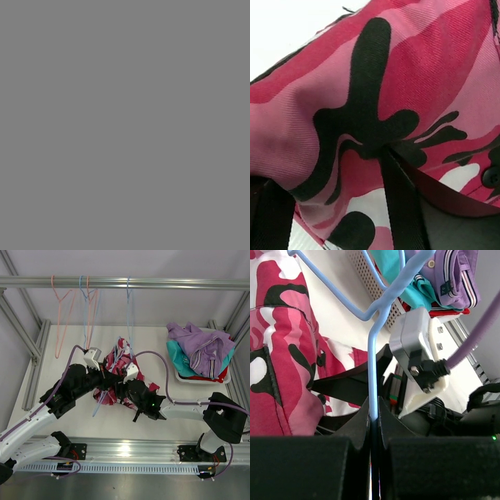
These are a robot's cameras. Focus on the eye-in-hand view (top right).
(1) What's the z-distance of pixel <361, 119> from the camera?
Solution: 4.6 in
(2) From the camera, how far is the trousers near <409, 58>?
Solution: 4.7 in
(3) Guess how far pixel <332, 84> is from the lens.
Solution: 4.2 in
